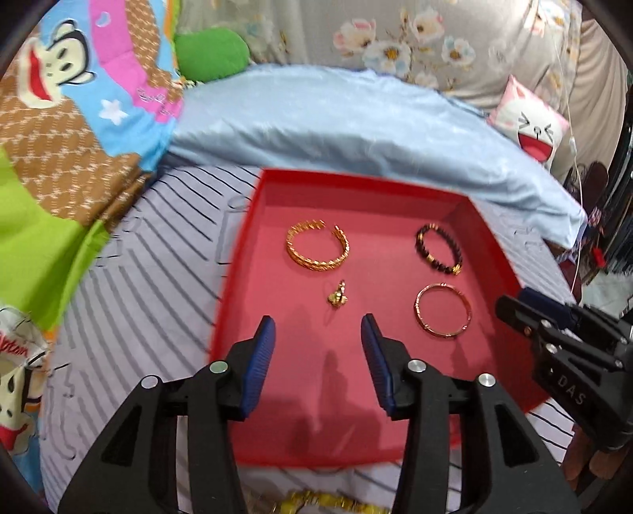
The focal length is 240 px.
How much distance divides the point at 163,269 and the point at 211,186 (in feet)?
0.454

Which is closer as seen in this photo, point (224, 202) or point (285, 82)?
point (224, 202)

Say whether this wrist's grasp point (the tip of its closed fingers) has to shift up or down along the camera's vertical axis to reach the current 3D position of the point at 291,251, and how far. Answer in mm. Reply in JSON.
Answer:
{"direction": "up", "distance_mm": 40}

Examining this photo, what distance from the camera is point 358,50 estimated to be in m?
0.766

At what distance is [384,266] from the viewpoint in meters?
0.224

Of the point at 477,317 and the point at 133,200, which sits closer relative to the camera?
the point at 477,317

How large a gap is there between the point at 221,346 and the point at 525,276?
35.2 cm

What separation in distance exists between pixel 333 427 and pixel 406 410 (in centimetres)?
9.3

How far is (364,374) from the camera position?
0.514 feet

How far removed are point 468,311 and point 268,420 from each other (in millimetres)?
196

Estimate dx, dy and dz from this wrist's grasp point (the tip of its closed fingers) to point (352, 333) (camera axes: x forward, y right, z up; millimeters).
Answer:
(47, 27, -23)

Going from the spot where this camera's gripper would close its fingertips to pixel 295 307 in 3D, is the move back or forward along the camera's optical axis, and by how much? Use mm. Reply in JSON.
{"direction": "forward", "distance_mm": 57}

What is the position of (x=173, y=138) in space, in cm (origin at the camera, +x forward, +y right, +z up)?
(33.5, -24.9, 20.5)

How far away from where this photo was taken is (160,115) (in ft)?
1.144

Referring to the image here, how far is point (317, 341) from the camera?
17.1 centimetres

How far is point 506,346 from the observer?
168 mm

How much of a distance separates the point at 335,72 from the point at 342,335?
40.18 inches

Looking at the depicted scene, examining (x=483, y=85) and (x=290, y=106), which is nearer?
(x=290, y=106)

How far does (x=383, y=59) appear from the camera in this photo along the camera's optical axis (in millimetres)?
791

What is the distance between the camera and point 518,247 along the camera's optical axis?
10.72 inches

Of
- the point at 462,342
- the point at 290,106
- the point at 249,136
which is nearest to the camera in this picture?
the point at 462,342

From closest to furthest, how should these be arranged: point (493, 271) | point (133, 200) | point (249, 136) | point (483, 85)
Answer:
point (493, 271), point (133, 200), point (249, 136), point (483, 85)

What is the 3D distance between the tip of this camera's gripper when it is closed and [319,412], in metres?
0.068

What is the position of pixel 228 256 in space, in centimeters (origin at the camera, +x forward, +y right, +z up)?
(21.8, -8.2, 0.1)

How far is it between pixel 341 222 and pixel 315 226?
1.18 inches

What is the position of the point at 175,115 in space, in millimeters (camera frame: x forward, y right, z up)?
(370, -285, 286)

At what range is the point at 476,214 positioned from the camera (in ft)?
0.749
